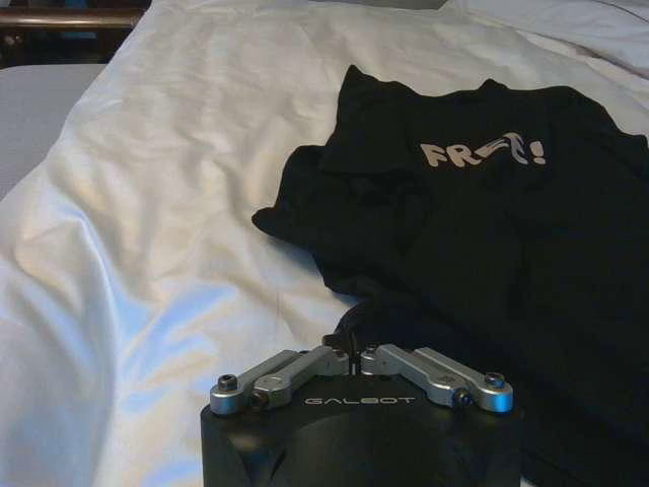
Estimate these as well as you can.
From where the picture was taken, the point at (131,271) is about 12.6 inches away.
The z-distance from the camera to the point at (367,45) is 34.4 inches.
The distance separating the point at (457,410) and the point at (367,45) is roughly 35.4 inches.
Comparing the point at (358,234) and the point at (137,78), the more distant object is the point at (137,78).
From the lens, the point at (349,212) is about 14.0 inches away.
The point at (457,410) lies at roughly 5.0 inches from the camera.
